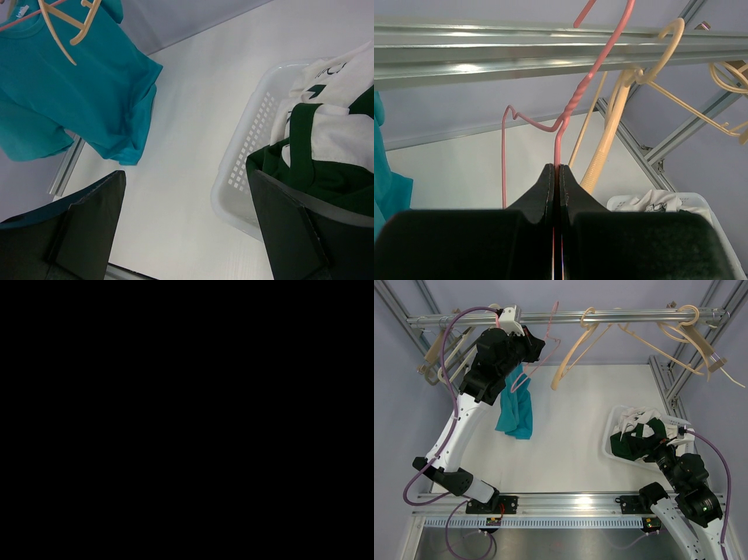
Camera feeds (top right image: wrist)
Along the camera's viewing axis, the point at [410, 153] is 59.6 cm out.
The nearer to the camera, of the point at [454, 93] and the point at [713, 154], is the point at [454, 93].
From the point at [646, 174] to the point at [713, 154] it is 21.8 cm.
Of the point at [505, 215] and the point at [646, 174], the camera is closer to the point at [505, 215].
